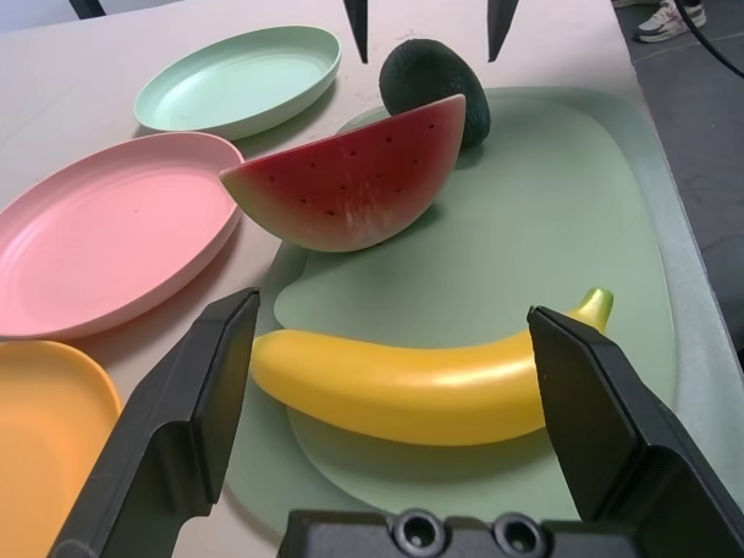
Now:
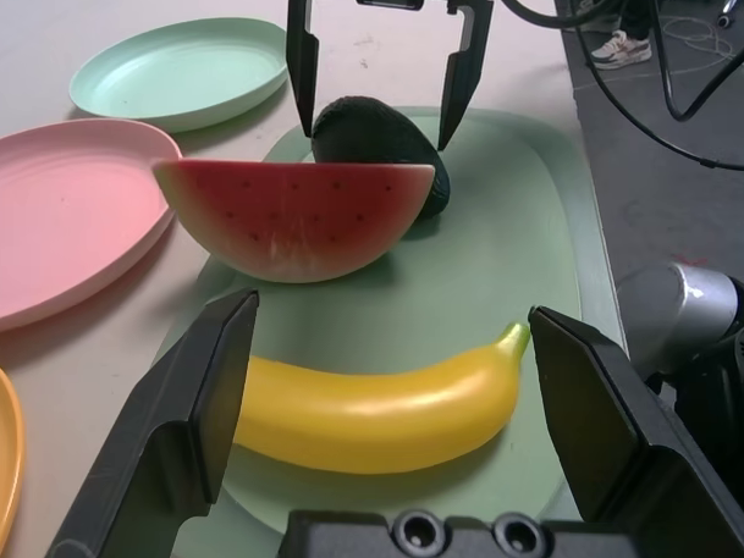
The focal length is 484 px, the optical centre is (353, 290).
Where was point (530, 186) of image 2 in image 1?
[595, 155]
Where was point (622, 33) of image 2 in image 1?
[671, 2]
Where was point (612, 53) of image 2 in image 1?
[662, 23]
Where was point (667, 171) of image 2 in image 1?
[734, 140]
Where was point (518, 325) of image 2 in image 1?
[599, 290]
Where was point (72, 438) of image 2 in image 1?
hidden
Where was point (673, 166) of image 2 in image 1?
[741, 135]
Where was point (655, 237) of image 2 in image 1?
[725, 211]
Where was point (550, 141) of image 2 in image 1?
[611, 109]
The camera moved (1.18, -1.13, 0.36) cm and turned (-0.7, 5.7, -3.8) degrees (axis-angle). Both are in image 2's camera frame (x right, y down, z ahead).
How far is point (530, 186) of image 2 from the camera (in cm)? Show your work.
Match in image 1: (595, 155)
Lens distortion: small
With the camera's turn undone = (595, 155) rotated by (0.7, -5.7, 3.8) degrees = (546, 169)
Parallax in y = 169 - 186 = -17 px
Pixels from centre = 169 - 290 = -121 px
Depth = (focal length * move down - pixels from centre * move ahead) / parallax = (484 * (-1.13) - (-121) * 0.36) / (-17) = (-546.92 - (-43.56)) / (-17) = -503.36 / (-17) = 29.6 cm
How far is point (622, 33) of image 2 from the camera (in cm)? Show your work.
Match in image 1: (671, 2)
Lens distortion: small
With the camera's turn undone = (671, 2) rotated by (0.7, -5.7, 3.8) degrees = (625, 30)
Parallax in x = 625 - 622 = 3 px, too small to triangulate
Depth ≈ 161.4 cm
